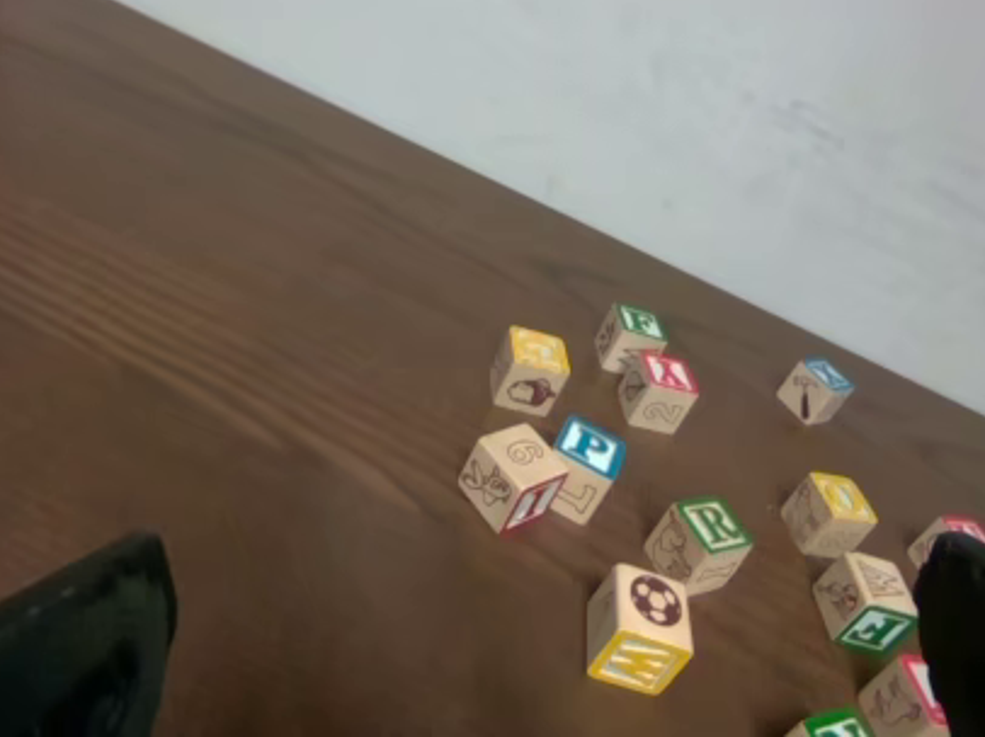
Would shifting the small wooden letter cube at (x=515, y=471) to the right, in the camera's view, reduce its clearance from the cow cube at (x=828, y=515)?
yes
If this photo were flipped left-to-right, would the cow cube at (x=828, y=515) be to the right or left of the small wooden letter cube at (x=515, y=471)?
left
